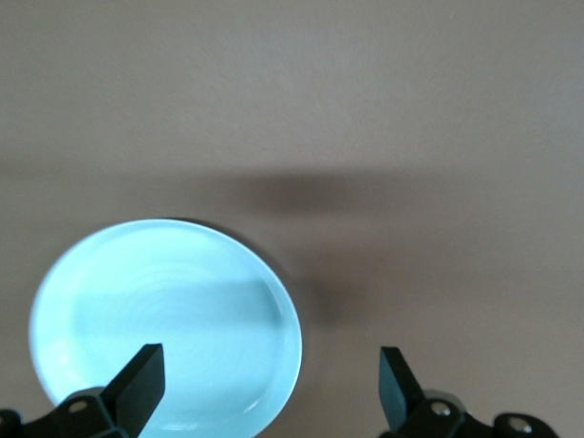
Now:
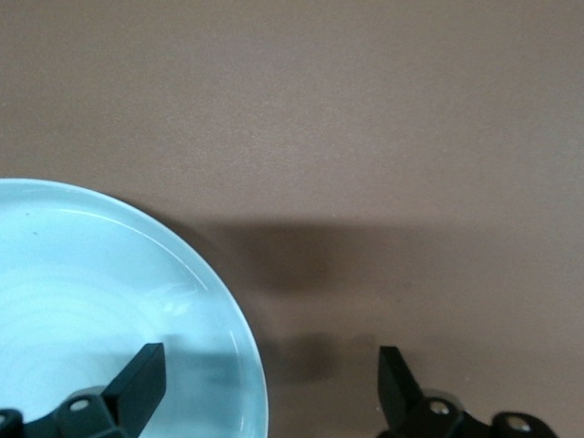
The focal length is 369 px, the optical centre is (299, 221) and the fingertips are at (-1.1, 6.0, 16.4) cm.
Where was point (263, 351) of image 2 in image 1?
[292, 291]
